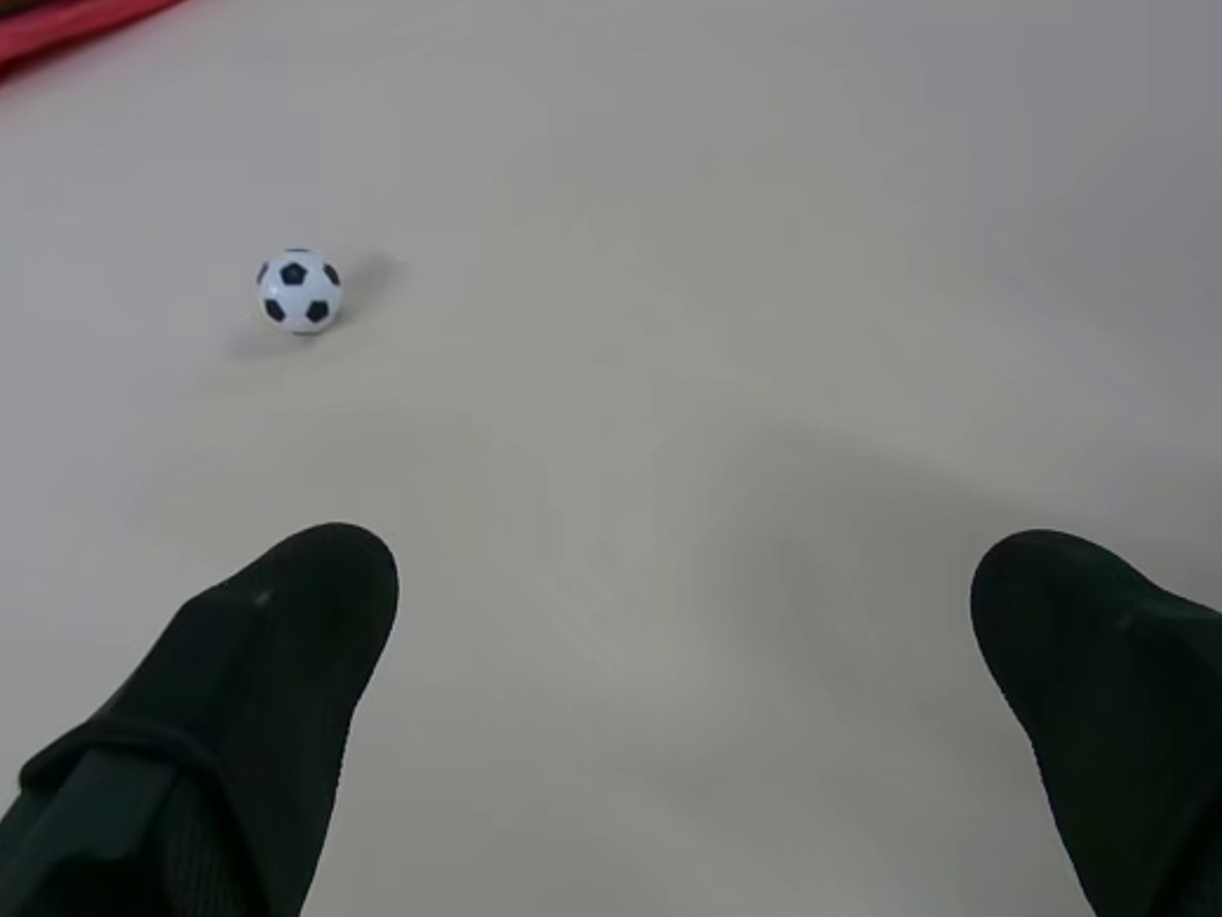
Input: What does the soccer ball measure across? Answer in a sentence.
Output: A gripper closing on the soccer ball needs an opening of about 23 millimeters.
